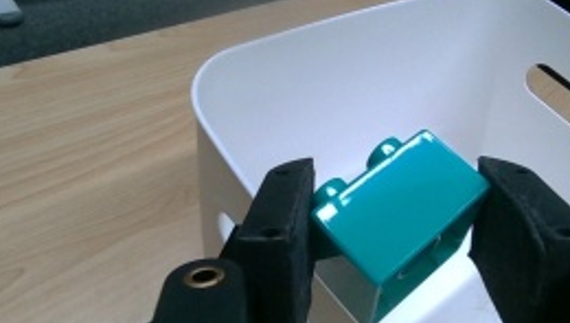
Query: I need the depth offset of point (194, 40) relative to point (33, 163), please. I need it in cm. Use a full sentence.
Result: From the viewpoint, point (194, 40) is farther than point (33, 163) by approximately 11.0cm.
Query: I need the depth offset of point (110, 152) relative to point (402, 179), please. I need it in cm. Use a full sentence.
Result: From the viewpoint, point (110, 152) is farther than point (402, 179) by approximately 26.4cm.
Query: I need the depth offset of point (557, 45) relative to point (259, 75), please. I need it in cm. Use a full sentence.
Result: From the viewpoint, point (557, 45) is farther than point (259, 75) by approximately 6.7cm.
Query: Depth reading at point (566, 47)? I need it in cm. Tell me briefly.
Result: The camera's distance to point (566, 47) comes out to 29.6cm.
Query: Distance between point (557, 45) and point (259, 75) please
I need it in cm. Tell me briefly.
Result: As the crow flies, point (557, 45) to point (259, 75) is 21.0cm.
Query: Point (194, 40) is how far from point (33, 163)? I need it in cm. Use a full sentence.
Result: The segment joining point (33, 163) and point (194, 40) has a length of 17.8cm.
